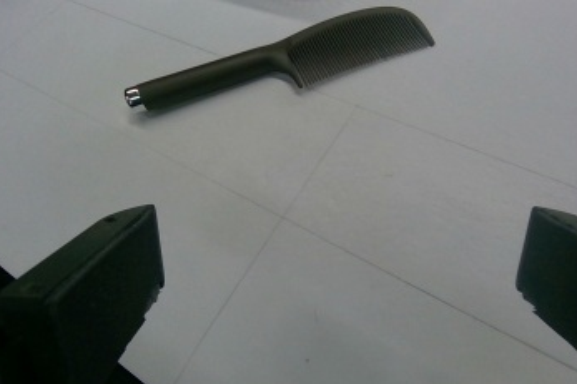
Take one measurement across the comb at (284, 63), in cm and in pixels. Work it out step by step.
Actual size ≈ 20.6 cm
Endpoints: (146, 109), (418, 20)
Size in the image = √((418 - 146)² + (109 - 20)²) = 286 px
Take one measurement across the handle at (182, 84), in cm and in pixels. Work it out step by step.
Actual size ≈ 11.0 cm
Endpoints: (127, 99), (283, 58)
Size in the image = √((283 - 127)² + (99 - 58)²) = 161 px
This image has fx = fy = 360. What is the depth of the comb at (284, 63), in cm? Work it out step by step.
Depth = focal length × actual size / size in the image = 360 × 20.6 / 286 = 25.9 cm
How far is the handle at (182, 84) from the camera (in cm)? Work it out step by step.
Depth = focal length × actual size / size in the image = 360 × 11.0 / 161 = 24.6 cm
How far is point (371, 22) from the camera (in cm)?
26.7
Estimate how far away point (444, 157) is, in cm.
21.7
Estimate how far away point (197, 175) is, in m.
0.231
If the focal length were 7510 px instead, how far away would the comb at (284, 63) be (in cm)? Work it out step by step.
Depth = focal length × actual size / size in the image = 7510 × 20.6 / 286 = 540.9 cm
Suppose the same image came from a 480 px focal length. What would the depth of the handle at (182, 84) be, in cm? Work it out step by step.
Depth = focal length × actual size / size in the image = 480 × 11.0 / 161 = 32.8 cm
